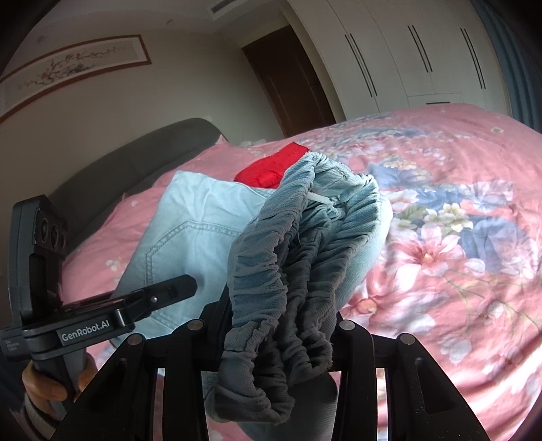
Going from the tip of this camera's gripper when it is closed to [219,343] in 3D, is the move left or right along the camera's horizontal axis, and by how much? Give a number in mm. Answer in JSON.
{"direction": "left", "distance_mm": 22}

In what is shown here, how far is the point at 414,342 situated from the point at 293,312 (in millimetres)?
55

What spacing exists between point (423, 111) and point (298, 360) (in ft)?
4.284

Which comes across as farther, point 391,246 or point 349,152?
point 349,152

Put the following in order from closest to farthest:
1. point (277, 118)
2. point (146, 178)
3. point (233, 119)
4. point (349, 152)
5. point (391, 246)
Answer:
point (391, 246)
point (349, 152)
point (146, 178)
point (233, 119)
point (277, 118)

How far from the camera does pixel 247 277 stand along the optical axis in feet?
0.285

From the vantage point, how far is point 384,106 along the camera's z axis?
168.7 cm

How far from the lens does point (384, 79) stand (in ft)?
4.873

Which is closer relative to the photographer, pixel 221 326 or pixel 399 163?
pixel 221 326

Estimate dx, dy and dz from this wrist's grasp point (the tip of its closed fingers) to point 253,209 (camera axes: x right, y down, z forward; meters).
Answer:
(-0.017, -0.056, 0.052)

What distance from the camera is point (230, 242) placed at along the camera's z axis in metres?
0.174

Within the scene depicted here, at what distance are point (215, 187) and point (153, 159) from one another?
1.147 meters

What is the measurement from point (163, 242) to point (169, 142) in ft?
4.280

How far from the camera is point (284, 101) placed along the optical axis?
115.06 inches

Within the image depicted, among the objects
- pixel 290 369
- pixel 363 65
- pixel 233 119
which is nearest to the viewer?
pixel 290 369

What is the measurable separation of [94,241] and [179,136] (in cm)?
95.6

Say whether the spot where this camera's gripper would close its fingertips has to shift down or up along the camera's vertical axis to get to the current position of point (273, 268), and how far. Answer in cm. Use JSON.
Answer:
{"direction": "up", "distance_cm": 2.2}

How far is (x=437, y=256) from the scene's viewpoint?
0.209 meters

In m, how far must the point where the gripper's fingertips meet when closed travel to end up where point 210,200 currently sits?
0.108

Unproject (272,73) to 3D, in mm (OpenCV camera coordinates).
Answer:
(30, -2550, 2643)

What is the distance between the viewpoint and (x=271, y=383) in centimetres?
6.4

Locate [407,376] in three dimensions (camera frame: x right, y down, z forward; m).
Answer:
(0.045, 0.048, 0.045)

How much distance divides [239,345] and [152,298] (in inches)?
3.24

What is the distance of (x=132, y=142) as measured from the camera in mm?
1016

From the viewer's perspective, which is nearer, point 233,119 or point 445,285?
point 445,285

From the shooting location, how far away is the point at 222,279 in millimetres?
166

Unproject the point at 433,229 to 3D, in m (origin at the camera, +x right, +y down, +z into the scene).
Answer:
(0.239, -0.004, 0.239)
